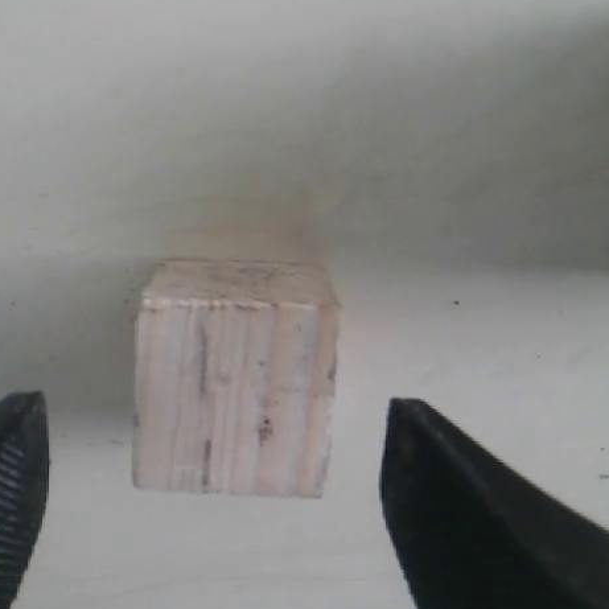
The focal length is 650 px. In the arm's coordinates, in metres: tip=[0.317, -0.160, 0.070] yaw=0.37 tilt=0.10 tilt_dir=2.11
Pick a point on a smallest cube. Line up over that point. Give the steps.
Smallest cube: pixel (237, 338)
Going straight down, the gripper lands at: (224, 362)
Offset right in the picture ≈ 0.003 m
Offset up in the picture ≈ 0.006 m
Picture right, in the arm's axes = (cos(yaw), sin(yaw)) = (cos(0.37), sin(0.37)) = (0.932, 0.362)
Picture up, in the arm's axes = (-sin(yaw), cos(yaw)) = (-0.362, 0.932)
Move = offset right · picture right + offset up · picture up = 0.003 · (0.932, 0.362) + 0.006 · (-0.362, 0.932) = (0.001, 0.007) m
Target = tip + move = (0.317, -0.160) + (0.001, 0.007) = (0.318, -0.153) m
Length of the move = √(0.001² + 0.007²) = 0.007 m
Lined up before the move (within 0.02 m)? 0.007 < 0.02, so yes
